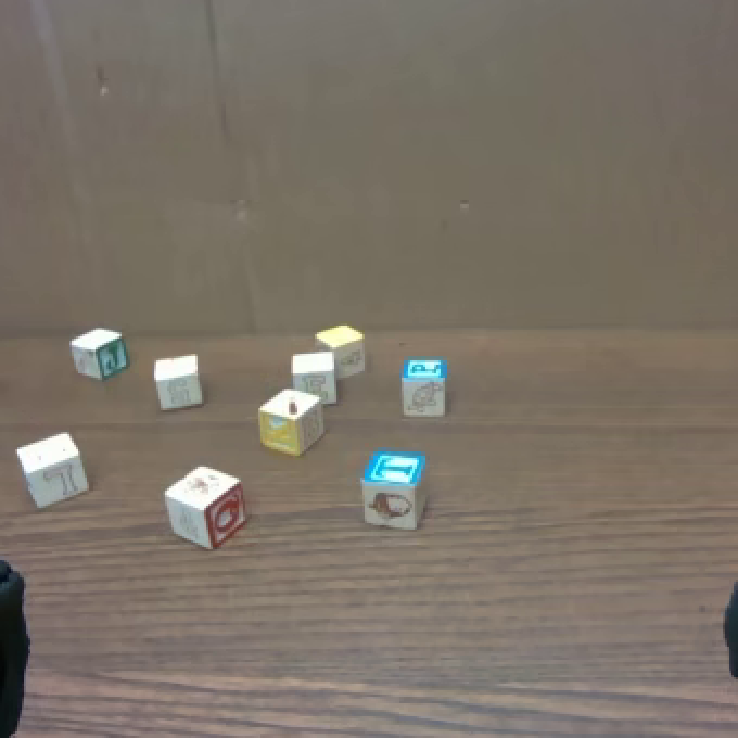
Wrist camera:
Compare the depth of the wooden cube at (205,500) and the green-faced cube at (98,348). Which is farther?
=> The green-faced cube
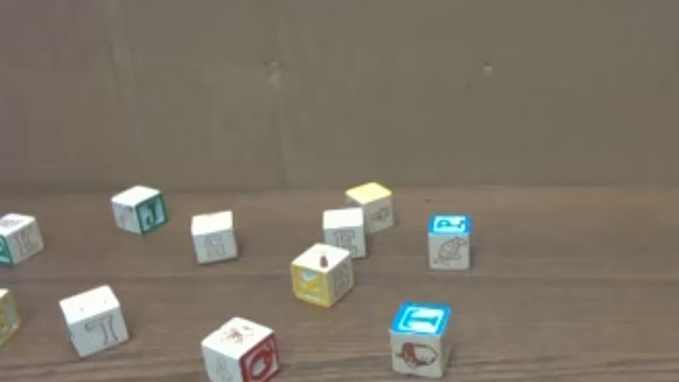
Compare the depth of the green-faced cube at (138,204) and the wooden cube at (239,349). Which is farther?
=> The green-faced cube
